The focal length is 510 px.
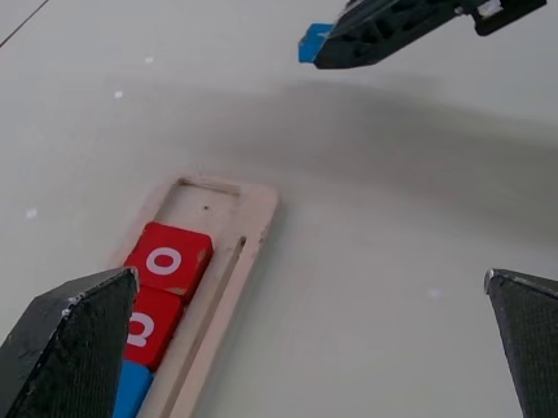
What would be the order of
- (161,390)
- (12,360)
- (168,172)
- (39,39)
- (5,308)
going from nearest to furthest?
1. (12,360)
2. (161,390)
3. (5,308)
4. (168,172)
5. (39,39)

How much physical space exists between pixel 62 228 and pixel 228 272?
81mm

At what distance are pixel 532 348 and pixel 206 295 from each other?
0.461ft

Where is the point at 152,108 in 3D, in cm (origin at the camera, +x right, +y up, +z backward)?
(-7.0, 5.5, -28.3)

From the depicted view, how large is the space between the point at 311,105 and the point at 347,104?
0.064 feet

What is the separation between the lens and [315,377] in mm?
183

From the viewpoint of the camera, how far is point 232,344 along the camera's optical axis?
19.2 centimetres

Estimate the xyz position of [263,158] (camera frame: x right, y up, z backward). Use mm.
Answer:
(-8, 25, -257)

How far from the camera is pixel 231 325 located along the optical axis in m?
0.196

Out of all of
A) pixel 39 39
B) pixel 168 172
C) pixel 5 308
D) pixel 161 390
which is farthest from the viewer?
pixel 39 39

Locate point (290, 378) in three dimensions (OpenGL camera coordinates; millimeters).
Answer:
(4, -62, -183)

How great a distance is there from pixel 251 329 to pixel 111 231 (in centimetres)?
8.1

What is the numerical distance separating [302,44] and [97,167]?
0.123 metres

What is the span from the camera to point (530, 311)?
0.279 ft

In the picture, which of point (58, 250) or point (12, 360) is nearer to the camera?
point (12, 360)

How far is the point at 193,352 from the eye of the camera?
0.188 metres

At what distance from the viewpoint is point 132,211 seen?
0.774 ft

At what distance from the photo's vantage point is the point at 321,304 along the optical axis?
0.203m

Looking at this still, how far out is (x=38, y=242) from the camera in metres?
0.225

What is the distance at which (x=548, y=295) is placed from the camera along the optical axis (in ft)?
0.265

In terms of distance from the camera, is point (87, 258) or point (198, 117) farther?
point (198, 117)

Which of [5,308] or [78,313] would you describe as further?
[5,308]
